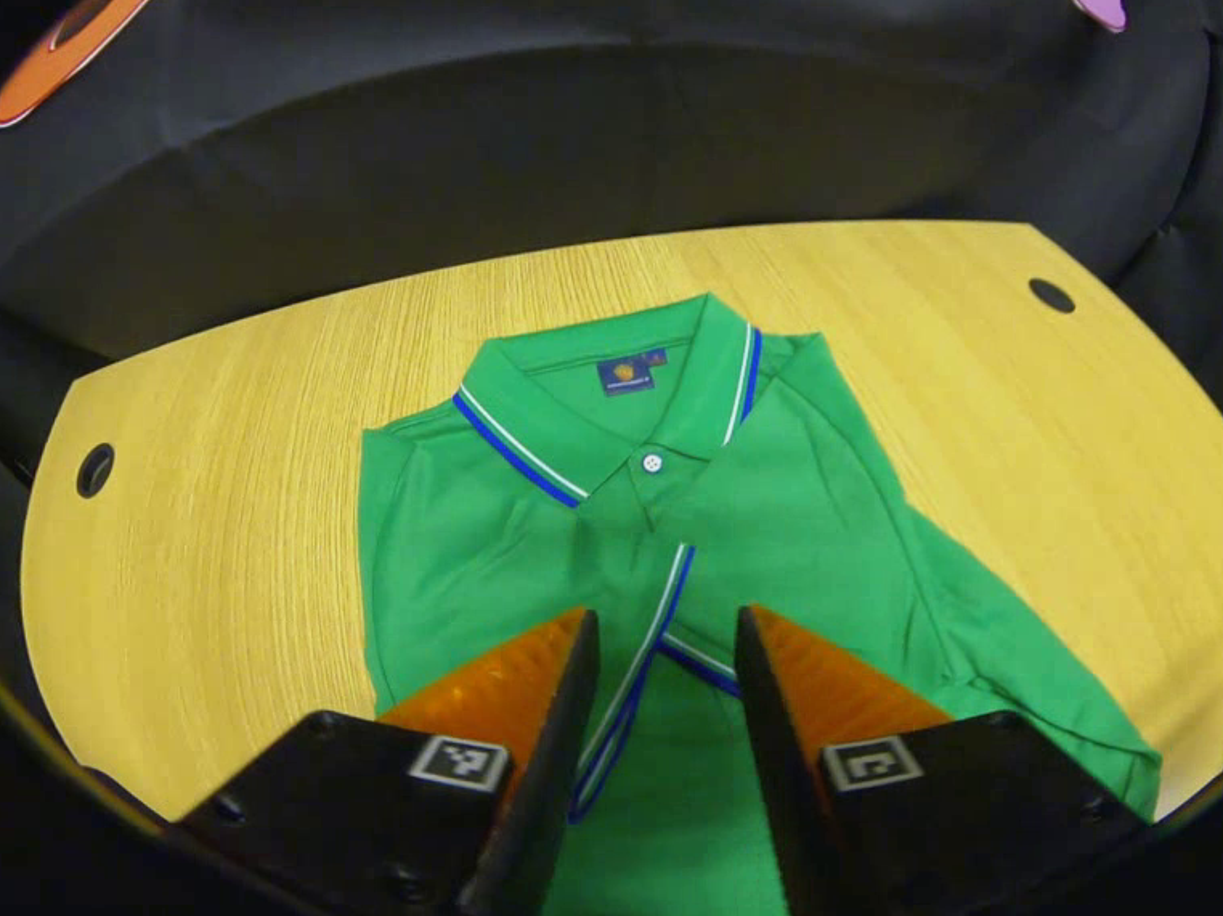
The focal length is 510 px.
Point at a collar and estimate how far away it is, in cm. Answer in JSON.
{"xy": [564, 449], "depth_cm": 23.9}
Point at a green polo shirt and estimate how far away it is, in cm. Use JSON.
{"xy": [642, 478], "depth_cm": 23.2}
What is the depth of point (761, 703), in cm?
10.4
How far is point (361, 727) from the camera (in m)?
0.06
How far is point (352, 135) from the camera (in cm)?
22.4
